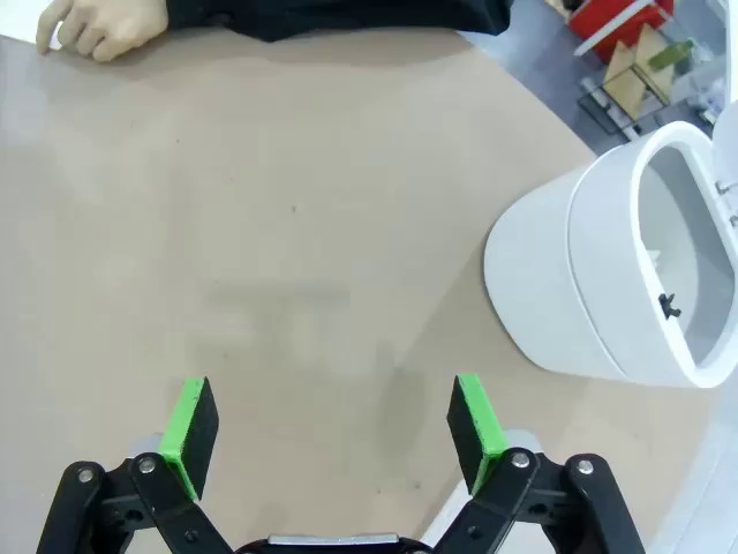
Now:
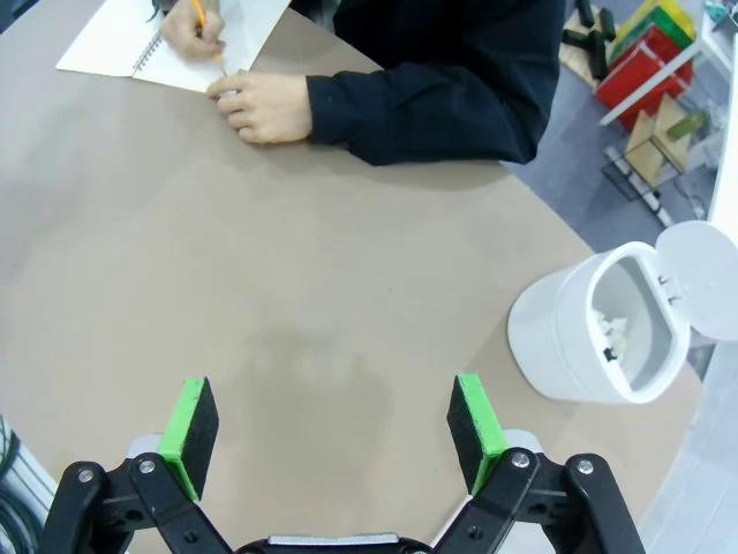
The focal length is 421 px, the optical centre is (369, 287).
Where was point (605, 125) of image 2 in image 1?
[580, 55]
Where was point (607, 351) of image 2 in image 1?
[663, 300]
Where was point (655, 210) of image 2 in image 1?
hidden
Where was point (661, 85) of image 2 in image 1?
[640, 14]
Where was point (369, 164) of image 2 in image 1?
[262, 41]
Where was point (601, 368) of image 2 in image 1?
[658, 332]
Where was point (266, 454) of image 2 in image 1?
hidden
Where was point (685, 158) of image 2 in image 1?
[670, 90]
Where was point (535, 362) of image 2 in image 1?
[531, 321]
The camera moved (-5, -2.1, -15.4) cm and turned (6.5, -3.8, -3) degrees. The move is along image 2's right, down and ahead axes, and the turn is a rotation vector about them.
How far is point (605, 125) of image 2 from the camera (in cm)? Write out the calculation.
Same point in image 1: (580, 55)
Lens distortion: too large to triangulate
Depth ≈ 168.4 cm
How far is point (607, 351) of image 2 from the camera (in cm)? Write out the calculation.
Same point in image 1: (663, 300)
Lens distortion: too large to triangulate
Depth ≈ 30.2 cm
